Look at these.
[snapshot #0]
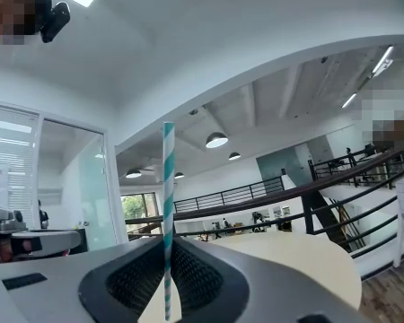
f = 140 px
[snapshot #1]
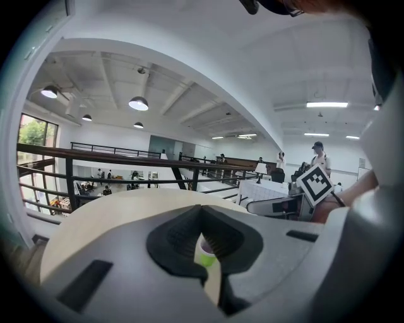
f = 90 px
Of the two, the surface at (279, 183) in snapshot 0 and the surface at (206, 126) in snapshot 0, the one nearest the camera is the surface at (206, 126) in snapshot 0.
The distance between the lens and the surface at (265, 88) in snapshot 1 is two hundred thirty-eight centimetres.
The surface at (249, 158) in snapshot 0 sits six hundred eighty-nine centimetres from the camera.
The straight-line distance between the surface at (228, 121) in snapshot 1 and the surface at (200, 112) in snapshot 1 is one hundred eighty-four centimetres.
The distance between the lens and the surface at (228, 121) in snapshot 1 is five hundred fifty-six centimetres.
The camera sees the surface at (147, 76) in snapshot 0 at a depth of one hundred eighty-three centimetres.
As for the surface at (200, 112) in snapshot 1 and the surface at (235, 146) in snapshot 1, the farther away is the surface at (235, 146) in snapshot 1.
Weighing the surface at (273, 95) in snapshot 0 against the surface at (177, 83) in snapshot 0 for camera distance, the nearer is the surface at (177, 83) in snapshot 0.
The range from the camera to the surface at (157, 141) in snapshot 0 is four hundred seventy-nine centimetres.
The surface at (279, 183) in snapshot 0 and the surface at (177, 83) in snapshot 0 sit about six hundred seventy-three centimetres from each other.
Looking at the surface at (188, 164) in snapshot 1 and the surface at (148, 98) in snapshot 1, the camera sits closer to the surface at (188, 164) in snapshot 1.
